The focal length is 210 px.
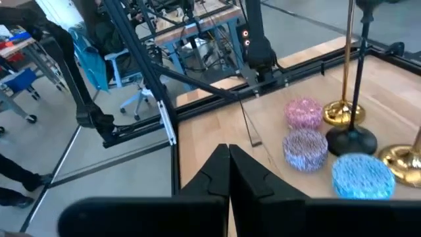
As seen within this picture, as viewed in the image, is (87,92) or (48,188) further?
(48,188)

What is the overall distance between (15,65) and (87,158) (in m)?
3.240

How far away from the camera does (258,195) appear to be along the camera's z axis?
6.0 cm

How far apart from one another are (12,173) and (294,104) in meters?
2.674

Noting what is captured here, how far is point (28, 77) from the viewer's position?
3.856m

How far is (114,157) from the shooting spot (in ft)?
7.011

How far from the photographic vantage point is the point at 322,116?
0.387 meters

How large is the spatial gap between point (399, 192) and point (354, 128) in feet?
0.336

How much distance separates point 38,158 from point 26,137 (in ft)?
2.880

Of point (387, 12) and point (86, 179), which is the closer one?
point (86, 179)

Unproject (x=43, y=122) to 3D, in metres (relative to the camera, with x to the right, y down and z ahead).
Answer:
(-2.640, 0.088, 3.369)

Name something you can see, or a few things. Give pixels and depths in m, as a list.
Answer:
- rounds [304,148]: 0.305 m

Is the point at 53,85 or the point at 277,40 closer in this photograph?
the point at 277,40

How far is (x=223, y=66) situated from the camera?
2.437m

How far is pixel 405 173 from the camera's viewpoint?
267mm

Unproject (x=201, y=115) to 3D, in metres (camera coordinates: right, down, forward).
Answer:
(-0.031, -0.006, 0.763)

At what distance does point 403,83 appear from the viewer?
0.582 metres

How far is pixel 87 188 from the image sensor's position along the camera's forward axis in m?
1.918
